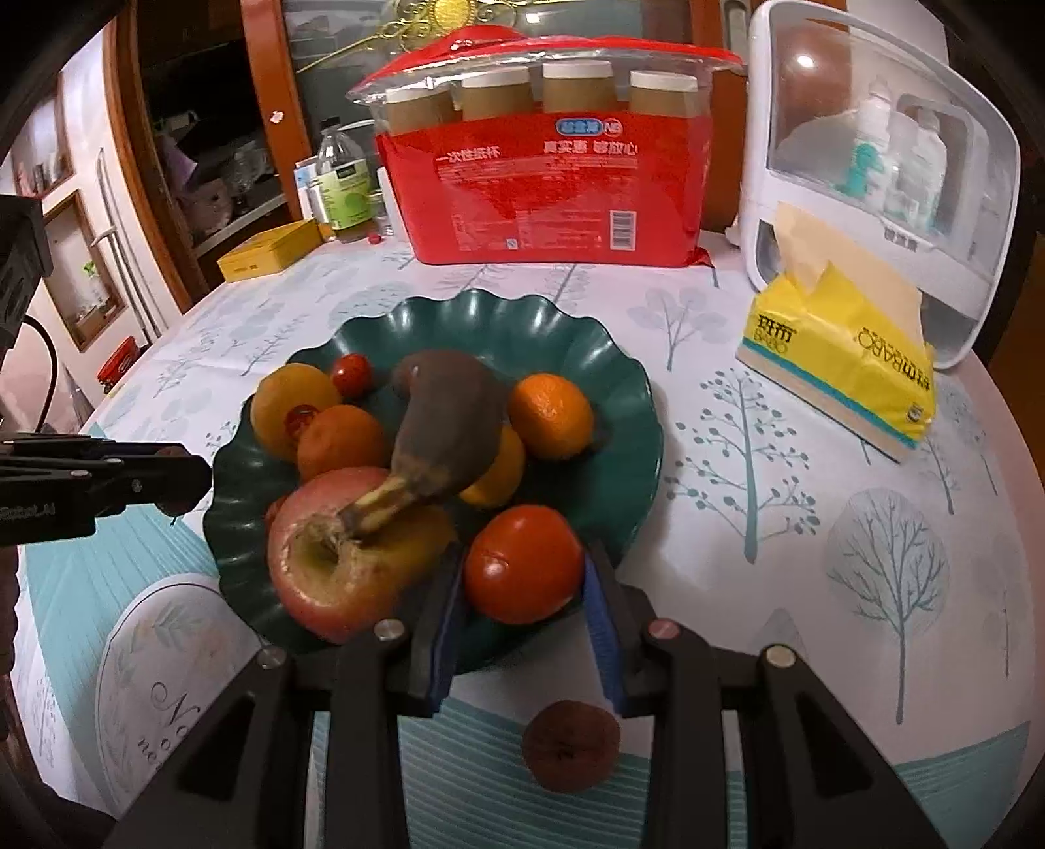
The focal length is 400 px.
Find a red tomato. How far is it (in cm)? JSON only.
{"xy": [523, 569], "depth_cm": 10.1}
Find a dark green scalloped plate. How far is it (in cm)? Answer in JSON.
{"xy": [477, 314], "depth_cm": 25.4}
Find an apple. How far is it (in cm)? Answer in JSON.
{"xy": [340, 562], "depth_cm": 10.6}
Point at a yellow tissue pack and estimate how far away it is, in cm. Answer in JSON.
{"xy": [843, 366], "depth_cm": 16.8}
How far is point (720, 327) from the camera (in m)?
0.257
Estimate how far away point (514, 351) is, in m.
0.240
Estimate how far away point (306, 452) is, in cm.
16.3
